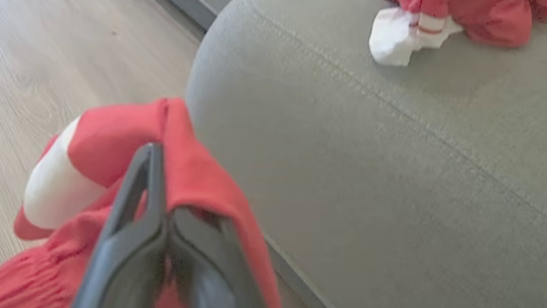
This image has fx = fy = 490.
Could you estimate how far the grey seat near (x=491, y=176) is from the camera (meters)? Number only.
0.408

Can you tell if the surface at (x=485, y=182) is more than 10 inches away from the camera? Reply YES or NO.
YES.

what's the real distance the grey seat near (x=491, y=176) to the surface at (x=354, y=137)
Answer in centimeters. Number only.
10.9

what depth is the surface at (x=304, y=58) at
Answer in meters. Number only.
0.488

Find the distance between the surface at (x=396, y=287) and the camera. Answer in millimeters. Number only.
471

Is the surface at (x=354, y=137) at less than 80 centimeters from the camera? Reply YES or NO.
YES.

